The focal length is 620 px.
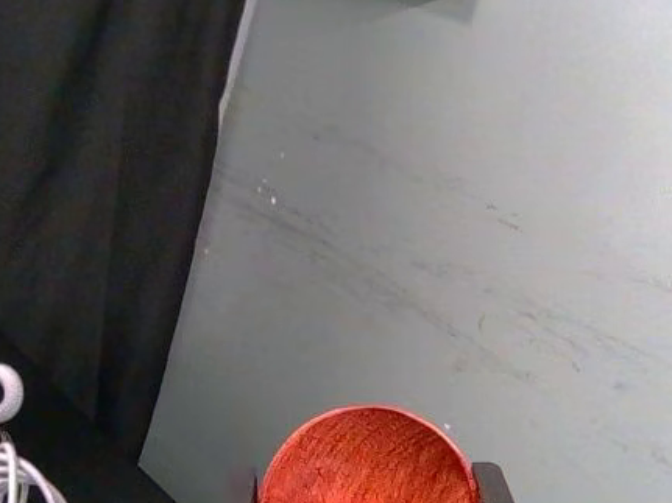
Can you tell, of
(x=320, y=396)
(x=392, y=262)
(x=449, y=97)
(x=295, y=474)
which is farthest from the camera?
(x=320, y=396)

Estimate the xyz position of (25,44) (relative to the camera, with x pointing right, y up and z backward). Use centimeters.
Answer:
(-34.8, 23.3, -68.0)

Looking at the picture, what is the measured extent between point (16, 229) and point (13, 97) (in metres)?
0.169

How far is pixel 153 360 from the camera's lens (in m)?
0.894

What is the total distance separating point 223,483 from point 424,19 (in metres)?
0.679

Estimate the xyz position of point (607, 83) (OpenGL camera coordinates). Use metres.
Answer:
(0.249, 0.154, -0.569)

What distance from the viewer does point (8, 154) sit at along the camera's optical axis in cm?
72.2

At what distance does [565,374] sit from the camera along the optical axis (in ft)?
2.000

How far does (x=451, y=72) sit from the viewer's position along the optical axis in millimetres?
650

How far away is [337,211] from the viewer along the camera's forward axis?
0.741 m

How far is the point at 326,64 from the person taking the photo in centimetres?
73.4

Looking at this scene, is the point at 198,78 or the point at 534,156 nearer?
the point at 534,156

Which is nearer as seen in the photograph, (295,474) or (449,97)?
(295,474)

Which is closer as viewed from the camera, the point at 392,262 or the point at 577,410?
the point at 577,410

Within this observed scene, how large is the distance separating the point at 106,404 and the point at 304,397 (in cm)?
33.1

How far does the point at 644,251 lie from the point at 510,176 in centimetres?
14.3

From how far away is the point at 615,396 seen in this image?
0.586 metres

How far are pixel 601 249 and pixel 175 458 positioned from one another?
69.7 centimetres

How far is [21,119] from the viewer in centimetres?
71.2

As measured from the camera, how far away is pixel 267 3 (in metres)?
0.777

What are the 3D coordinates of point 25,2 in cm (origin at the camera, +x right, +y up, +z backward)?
(-33.8, 27.2, -66.1)

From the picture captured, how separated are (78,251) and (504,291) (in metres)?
0.553

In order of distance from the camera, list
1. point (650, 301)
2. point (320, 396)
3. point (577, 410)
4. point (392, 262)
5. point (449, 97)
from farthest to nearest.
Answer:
1. point (320, 396)
2. point (392, 262)
3. point (449, 97)
4. point (577, 410)
5. point (650, 301)
